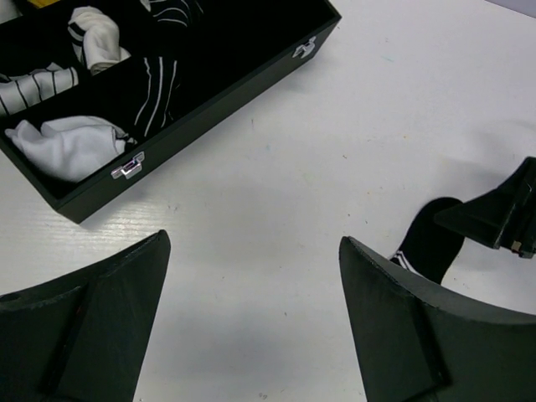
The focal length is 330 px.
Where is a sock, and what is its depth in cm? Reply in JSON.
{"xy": [429, 249], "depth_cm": 43.6}
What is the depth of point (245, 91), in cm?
34.6
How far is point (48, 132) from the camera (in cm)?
28.3
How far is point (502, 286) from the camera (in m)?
0.464
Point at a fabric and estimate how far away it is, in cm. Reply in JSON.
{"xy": [71, 146], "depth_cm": 28.0}
